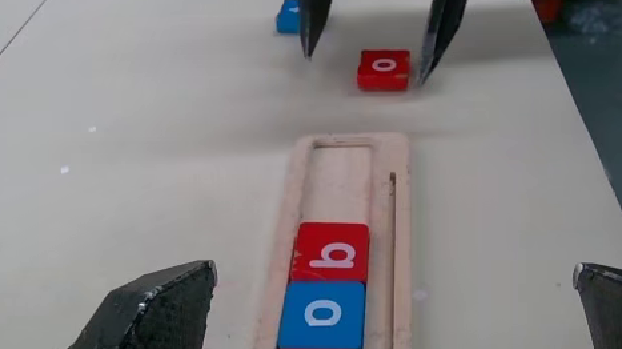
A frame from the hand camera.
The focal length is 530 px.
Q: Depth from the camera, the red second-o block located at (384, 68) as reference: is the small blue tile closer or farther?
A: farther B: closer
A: B
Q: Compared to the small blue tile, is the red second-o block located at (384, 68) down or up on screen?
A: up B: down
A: A
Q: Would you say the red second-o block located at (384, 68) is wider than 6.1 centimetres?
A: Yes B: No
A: B
